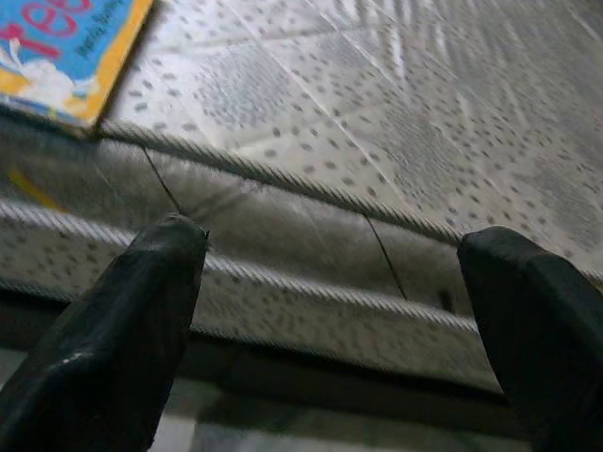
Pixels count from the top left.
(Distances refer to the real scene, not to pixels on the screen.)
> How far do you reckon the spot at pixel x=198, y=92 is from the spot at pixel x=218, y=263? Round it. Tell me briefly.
I get 5 in.
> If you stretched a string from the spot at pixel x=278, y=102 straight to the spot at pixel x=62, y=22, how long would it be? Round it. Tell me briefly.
The distance is about 6 in.
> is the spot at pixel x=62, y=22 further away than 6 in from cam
yes
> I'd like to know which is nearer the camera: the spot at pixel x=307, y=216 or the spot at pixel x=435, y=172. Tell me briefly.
The spot at pixel x=307, y=216 is nearer.
